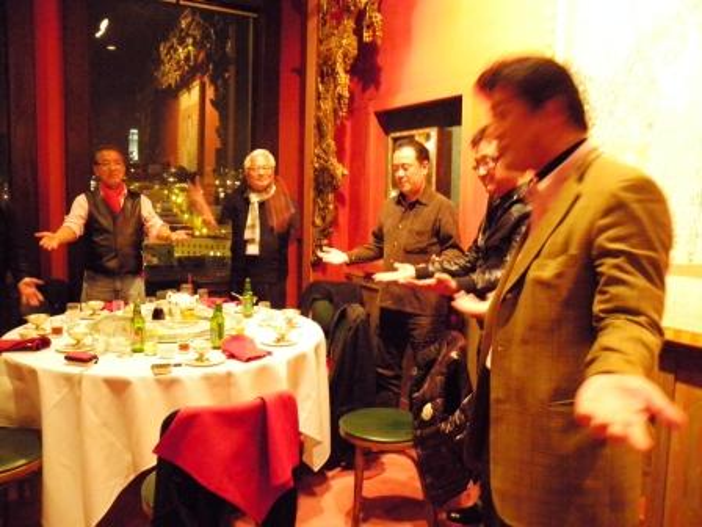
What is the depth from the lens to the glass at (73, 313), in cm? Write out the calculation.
Edge pixels: (73, 302), (72, 327)
Physical size across the line of sight ≈ 13.0 cm
Apparent size = √((73 - 72)² + (327 - 302)²) = 25 px
Focal length ≈ 570 px
Distance = focal length × physical size / apparent size = 570 × 13.0 / 25 = 296.4 cm
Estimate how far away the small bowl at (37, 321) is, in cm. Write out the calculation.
Edge pixels: (26, 318), (49, 318)
Physical size across the line of sight ≈ 11.8 cm
Apparent size = 49 - 26 = 23 px
Distance = focal length × physical size / apparent size = 570 × 11.8 / 23 = 292.4 cm
